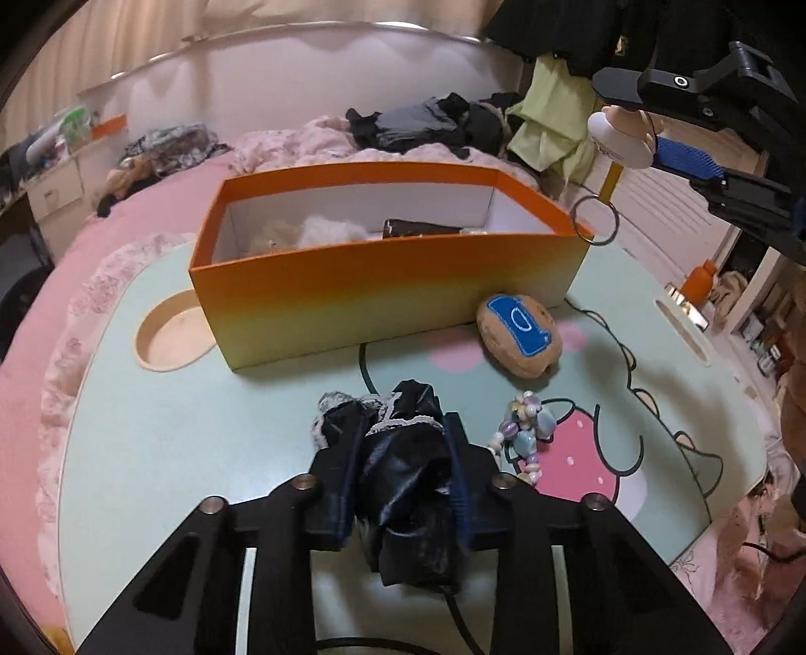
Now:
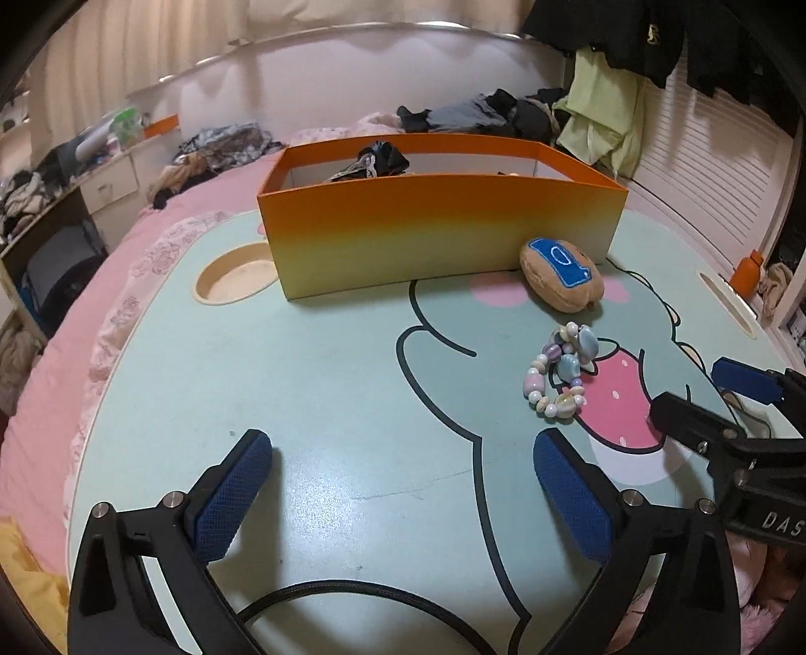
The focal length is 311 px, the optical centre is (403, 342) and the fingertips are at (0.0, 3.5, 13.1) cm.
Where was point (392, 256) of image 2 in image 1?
[340, 323]
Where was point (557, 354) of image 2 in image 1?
[514, 433]
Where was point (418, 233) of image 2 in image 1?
[366, 302]
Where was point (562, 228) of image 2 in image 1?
[522, 280]
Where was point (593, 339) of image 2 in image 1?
[551, 420]
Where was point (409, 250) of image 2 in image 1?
[358, 317]
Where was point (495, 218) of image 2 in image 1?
[450, 281]
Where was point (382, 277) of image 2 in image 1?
[330, 343]
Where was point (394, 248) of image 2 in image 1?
[340, 317]
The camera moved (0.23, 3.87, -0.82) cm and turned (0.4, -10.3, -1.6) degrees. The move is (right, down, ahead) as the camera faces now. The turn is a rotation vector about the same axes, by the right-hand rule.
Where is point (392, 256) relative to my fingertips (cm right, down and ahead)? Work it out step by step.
In image 1: (340, 323)
Lens distortion: small
With the camera's turn undone = (340, 323) rotated by (-0.4, 10.3, 1.6) degrees = (397, 325)
Parallax in y = 325 − 256 = 69 px
Pixels from centre = 325 − 342 = -17 px
Depth = (focal length × move down − pixels from centre × move ahead) / parallax = (311 × 3.87 − (-17) × (-0.82)) / 69 = (1203.57 − 13.94) / 69 = 1189.63 / 69 = 17.2 cm
Right of the camera = (x − centre x) × depth / focal length = (392 − 403) × 17.2 / 311 = -0.6 cm
Down from the camera = (y − centre y) × depth / focal length = (256 − 342) × 17.2 / 311 = -4.8 cm
From the fingertips = (right, down, depth) − fingertips = (-0.6, -4.8, 17.2) − (0.0, 3.5, 13.1) = (-0.6, -8.3, 4.1) cm
If I closed now, would that point be between the fingertips? no
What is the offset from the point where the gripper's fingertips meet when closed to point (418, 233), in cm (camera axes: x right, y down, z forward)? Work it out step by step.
In image 1: (366, 302)
Lens distortion: too large to triangulate
Depth ≈ 15.7 cm
Right of the camera ≈ 0.8 cm
Down from the camera ≈ -5.8 cm
From the fingertips = (right, down, depth) − fingertips = (0.8, -5.8, 15.7) − (0.0, 3.5, 13.1) = (0.8, -9.3, 2.6) cm
If I closed now, would that point be between the fingertips? no
